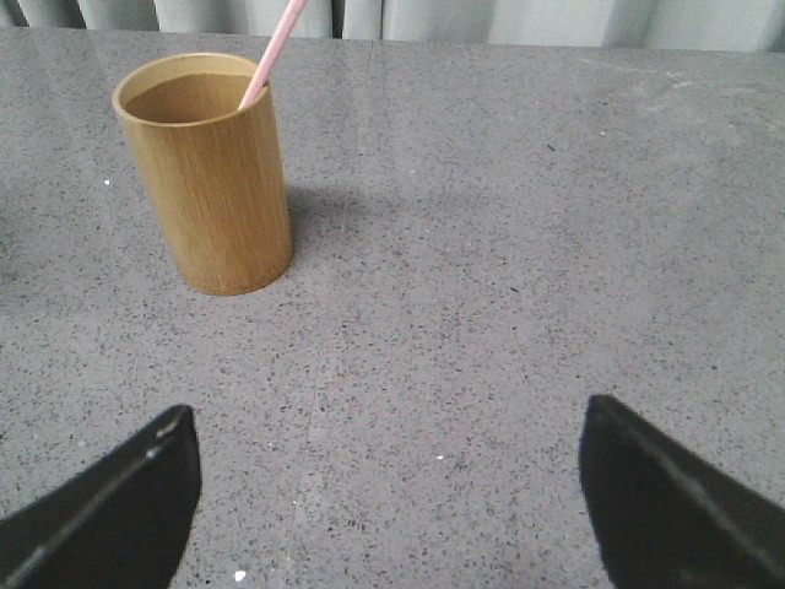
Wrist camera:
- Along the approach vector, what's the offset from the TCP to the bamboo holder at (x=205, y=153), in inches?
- 8.5 inches
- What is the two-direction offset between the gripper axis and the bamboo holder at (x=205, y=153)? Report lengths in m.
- Left: 0.099 meters, then up: 0.022 meters
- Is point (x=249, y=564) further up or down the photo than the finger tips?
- Down
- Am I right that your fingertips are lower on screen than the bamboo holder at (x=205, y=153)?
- Yes
